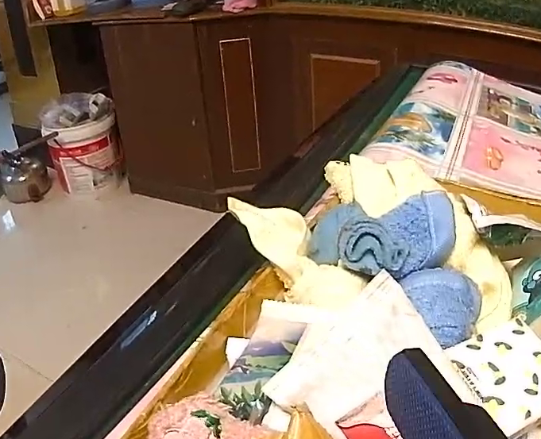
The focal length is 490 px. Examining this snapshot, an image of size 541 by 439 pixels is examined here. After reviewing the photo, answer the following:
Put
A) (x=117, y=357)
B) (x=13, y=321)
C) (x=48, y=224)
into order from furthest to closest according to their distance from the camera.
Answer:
1. (x=48, y=224)
2. (x=13, y=321)
3. (x=117, y=357)

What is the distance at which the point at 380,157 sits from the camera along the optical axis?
1.581 ft

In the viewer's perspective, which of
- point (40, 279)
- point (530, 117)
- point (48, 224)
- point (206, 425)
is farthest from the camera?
point (48, 224)

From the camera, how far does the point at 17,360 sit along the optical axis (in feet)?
3.939

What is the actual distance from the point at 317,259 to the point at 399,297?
0.299ft

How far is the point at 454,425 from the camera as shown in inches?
3.22

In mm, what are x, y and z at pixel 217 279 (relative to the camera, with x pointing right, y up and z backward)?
(-38, -43, -346)

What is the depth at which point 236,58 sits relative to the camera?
1.533 m

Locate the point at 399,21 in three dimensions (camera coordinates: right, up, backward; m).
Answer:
(0.389, 0.565, -1.310)

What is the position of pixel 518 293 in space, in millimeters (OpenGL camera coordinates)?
(154, -44, -272)

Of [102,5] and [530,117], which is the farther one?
[102,5]

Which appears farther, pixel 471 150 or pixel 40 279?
pixel 40 279

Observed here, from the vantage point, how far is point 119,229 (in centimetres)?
173.8

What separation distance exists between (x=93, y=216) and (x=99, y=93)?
50.4cm

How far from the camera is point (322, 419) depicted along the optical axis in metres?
0.177

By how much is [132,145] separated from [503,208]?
1.672 metres

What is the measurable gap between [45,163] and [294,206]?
1864 millimetres

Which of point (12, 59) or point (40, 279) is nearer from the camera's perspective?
point (40, 279)

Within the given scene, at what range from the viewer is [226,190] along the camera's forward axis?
5.808ft

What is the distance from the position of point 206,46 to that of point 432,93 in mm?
1046

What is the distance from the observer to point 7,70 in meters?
2.046

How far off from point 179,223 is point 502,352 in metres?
1.613

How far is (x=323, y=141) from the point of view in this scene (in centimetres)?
53.9
